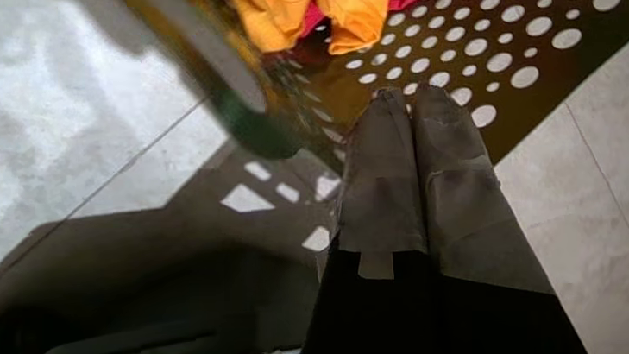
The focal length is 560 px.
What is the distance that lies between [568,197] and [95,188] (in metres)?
0.643

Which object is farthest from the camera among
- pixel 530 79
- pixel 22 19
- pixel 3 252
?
pixel 3 252

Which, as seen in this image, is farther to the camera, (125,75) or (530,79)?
(125,75)

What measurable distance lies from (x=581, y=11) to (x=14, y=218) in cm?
56.7

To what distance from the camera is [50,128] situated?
569 millimetres

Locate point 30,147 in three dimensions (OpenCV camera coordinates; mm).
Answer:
(-279, -31, 572)

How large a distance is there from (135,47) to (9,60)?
110mm

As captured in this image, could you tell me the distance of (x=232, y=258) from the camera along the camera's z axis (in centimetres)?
69.7

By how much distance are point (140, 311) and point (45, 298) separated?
0.102 meters

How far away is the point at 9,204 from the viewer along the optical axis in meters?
0.593

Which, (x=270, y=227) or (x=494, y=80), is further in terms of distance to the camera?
(x=270, y=227)

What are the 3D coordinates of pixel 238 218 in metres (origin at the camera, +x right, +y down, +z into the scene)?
(-0.089, 0.047, 0.675)

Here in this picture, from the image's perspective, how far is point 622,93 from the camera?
0.745m

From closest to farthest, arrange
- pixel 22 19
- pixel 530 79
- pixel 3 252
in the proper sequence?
pixel 530 79, pixel 22 19, pixel 3 252

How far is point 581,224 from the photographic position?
0.846 meters

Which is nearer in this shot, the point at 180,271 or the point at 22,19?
the point at 22,19

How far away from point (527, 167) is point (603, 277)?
0.301 m

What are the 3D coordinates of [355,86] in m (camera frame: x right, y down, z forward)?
(0.034, -0.076, 0.465)

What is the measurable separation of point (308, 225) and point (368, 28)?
29.7 cm

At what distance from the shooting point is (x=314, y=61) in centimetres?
51.2

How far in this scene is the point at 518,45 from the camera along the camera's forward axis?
1.244ft

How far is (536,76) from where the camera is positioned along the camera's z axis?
0.352 metres

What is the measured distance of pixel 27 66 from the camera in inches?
21.11
